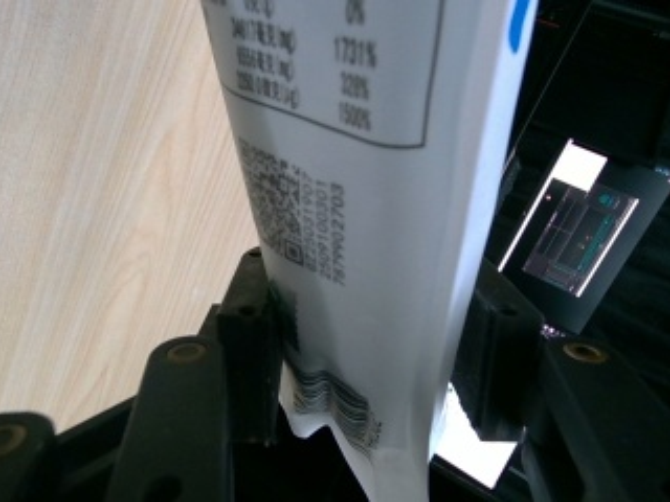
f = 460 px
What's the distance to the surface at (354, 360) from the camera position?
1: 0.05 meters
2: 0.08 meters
2
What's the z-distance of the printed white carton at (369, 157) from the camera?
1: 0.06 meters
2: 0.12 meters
1
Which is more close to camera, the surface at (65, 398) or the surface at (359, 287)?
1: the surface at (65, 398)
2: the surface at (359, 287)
2
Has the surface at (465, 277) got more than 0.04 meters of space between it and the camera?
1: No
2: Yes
2
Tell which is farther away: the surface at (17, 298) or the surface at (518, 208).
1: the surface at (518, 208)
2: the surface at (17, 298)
1
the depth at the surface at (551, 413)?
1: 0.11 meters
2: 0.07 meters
2
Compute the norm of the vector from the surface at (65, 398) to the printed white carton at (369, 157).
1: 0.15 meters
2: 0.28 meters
2
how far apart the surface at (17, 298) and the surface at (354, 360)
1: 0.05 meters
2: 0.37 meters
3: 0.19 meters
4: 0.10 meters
3
